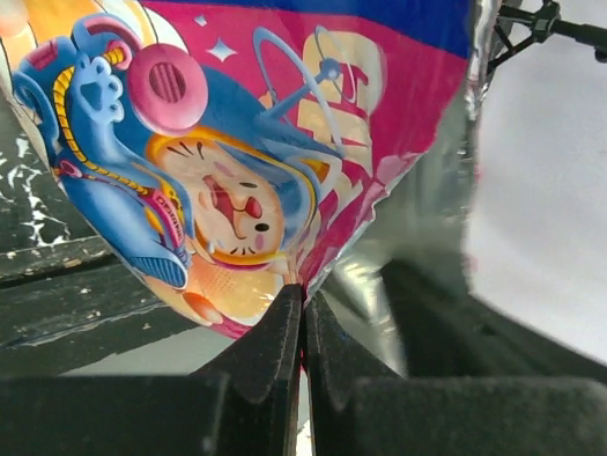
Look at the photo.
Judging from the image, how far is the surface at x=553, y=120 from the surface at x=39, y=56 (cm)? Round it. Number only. 64
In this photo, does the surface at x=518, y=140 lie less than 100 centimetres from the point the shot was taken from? yes
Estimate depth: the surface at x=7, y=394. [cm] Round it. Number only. 3
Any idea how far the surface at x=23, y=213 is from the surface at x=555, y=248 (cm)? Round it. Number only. 67
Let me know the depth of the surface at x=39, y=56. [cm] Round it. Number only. 18
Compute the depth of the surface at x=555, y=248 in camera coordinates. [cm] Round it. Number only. 66
